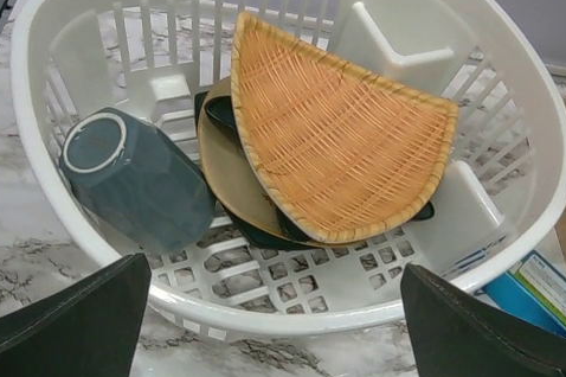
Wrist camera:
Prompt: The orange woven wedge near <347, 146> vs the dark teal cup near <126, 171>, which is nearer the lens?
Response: The dark teal cup, it seems.

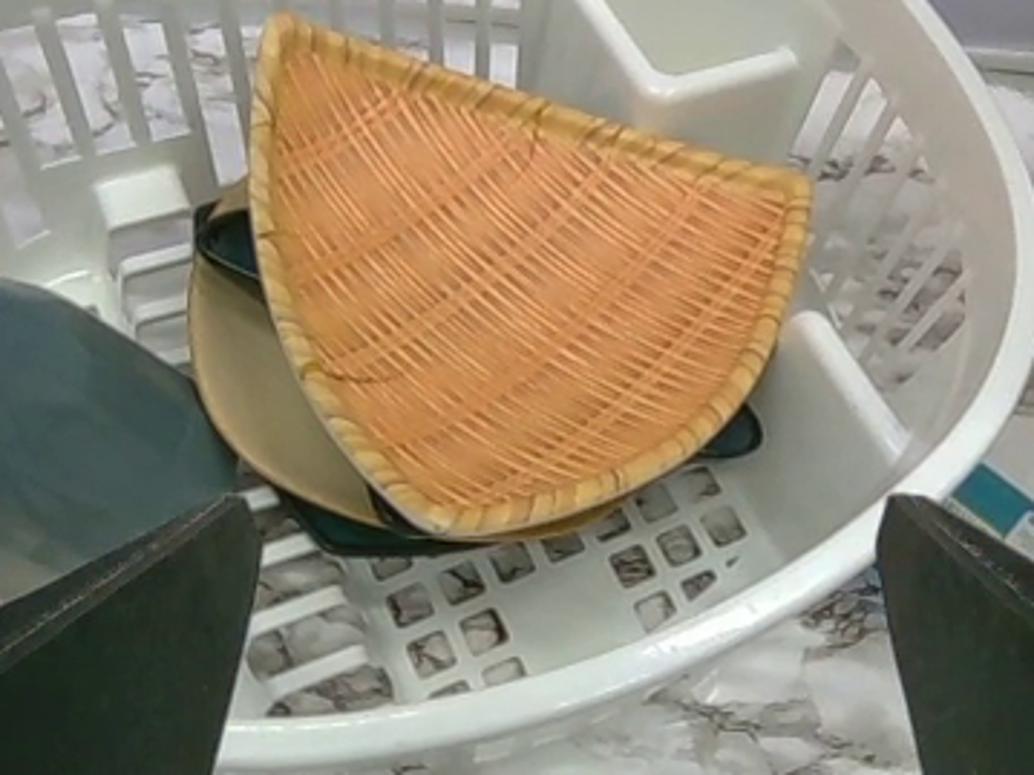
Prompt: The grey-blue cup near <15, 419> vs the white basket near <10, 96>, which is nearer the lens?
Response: The grey-blue cup, it seems.

